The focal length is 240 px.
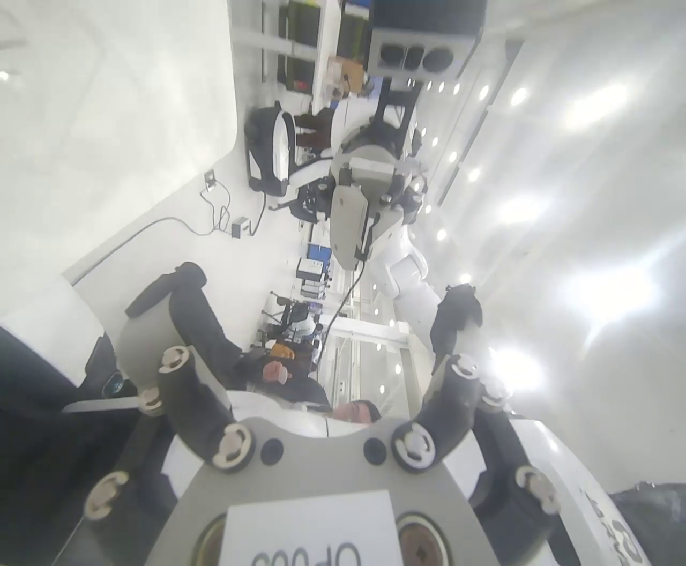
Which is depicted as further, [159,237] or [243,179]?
[243,179]

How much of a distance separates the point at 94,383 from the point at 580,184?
5235 millimetres

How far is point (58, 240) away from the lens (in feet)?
0.612

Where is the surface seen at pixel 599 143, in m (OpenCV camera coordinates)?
(3.624, -1.844, 3.210)

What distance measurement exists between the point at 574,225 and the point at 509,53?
354.2 centimetres

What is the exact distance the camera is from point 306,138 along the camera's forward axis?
2.177m

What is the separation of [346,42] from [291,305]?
3.408m

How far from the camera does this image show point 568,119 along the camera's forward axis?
3.530 metres

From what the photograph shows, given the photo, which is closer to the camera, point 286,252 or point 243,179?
point 243,179

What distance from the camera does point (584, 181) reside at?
10.960 ft

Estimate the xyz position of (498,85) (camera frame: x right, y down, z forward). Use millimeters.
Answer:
(3258, -3787, 4626)

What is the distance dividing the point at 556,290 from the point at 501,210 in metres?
1.648

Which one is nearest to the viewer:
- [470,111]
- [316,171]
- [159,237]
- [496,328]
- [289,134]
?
[159,237]

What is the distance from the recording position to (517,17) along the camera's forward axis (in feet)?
13.444

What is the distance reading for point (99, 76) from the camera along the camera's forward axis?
19.4 centimetres

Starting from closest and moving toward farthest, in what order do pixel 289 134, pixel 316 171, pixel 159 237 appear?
pixel 159 237, pixel 289 134, pixel 316 171

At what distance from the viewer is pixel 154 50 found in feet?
0.786

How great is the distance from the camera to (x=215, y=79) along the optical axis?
1.136ft

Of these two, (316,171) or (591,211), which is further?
(591,211)

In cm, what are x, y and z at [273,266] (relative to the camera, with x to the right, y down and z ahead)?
(-85.0, -22.7, 359.2)

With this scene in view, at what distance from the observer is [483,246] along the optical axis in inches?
183.41

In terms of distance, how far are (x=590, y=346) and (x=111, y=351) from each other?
15.592ft

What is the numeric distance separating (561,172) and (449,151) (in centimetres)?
255.2
